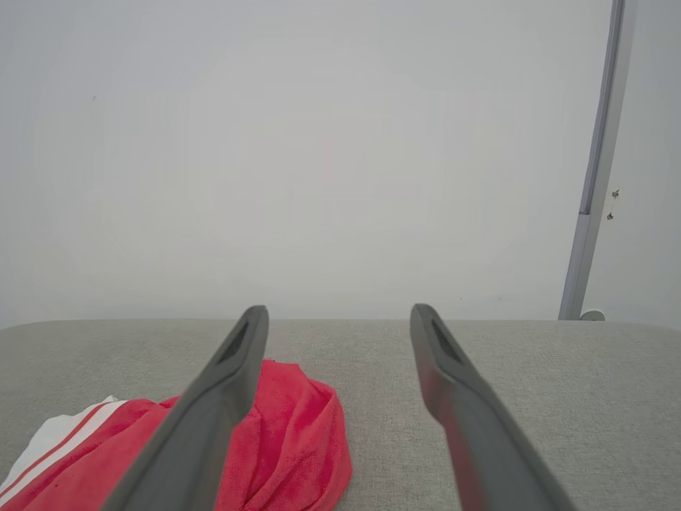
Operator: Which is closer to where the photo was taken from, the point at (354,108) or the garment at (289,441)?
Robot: garment at (289,441)
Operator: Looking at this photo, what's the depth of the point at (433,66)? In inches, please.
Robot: 20.5
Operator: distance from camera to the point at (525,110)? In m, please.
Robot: 0.521
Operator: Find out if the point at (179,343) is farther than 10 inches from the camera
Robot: Yes.
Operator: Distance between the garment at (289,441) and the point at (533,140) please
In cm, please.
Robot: 53.2
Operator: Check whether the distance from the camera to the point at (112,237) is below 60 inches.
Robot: Yes.
